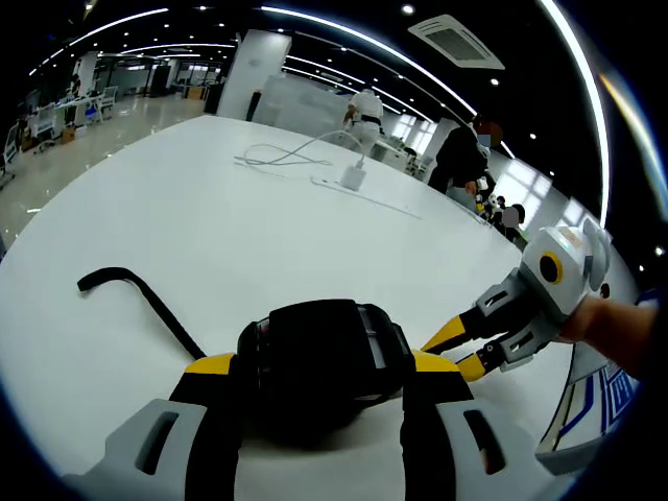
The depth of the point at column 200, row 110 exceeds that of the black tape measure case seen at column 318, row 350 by 3.276 meters.
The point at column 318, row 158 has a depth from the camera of 0.639 meters.
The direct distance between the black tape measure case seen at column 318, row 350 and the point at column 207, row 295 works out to 0.126 meters.
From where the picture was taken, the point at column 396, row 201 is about 0.577 meters away.
